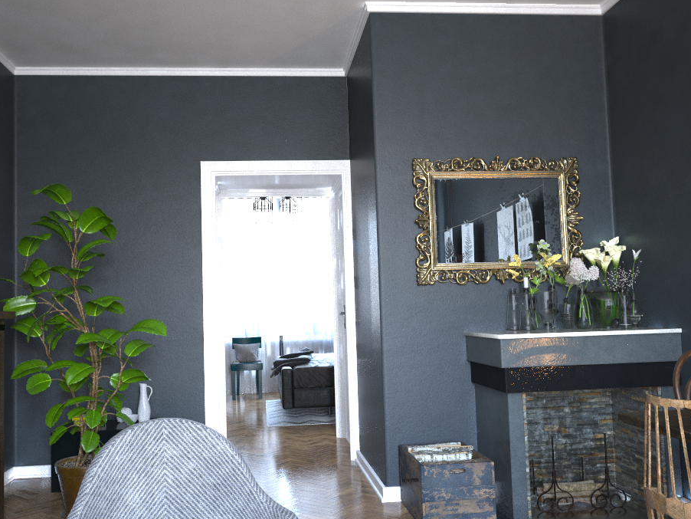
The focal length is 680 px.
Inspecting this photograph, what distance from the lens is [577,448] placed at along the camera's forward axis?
13.5 ft

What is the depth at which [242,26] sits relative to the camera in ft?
14.6

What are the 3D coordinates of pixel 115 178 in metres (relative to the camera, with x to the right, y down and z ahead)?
(-1.72, -0.61, 5.05)

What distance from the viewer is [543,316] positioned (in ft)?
13.1

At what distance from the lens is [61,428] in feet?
12.4

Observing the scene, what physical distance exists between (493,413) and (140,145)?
3.20m

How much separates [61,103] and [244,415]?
3931mm

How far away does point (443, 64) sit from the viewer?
13.9ft

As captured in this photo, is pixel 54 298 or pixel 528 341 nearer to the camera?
pixel 528 341

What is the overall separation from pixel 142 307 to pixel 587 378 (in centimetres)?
312

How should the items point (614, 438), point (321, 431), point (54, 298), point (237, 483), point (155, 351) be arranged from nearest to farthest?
point (237, 483) → point (54, 298) → point (614, 438) → point (155, 351) → point (321, 431)

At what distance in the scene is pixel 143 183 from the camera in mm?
5071

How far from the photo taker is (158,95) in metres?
5.14

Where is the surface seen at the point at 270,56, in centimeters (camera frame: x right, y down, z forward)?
(-55, -149, 499)

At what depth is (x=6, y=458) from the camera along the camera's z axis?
4.67 meters

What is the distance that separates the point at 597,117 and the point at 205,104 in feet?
9.20

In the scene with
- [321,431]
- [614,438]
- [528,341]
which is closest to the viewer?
[528,341]

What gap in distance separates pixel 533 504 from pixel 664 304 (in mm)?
1321

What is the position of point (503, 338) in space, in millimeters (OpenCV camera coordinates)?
(813, 406, 3513)

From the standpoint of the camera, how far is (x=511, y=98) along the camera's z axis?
14.0ft

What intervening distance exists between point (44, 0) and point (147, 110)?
1237mm

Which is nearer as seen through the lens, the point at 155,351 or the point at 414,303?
the point at 414,303

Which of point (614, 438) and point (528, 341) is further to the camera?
point (614, 438)
